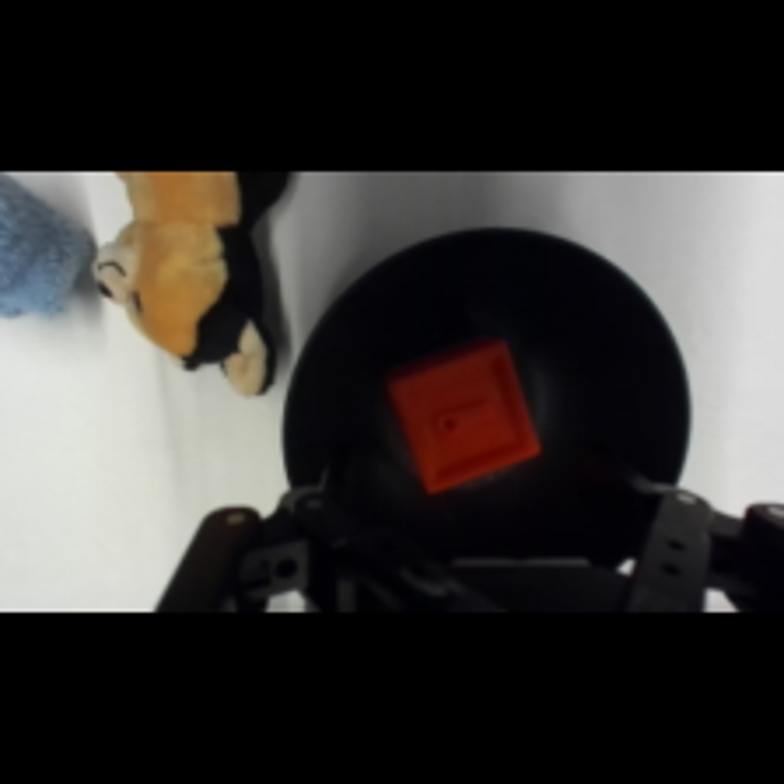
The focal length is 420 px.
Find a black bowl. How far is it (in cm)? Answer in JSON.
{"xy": [600, 369], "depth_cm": 21.1}
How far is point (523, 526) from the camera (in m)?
0.235
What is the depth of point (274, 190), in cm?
20.5
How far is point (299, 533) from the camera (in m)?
0.102
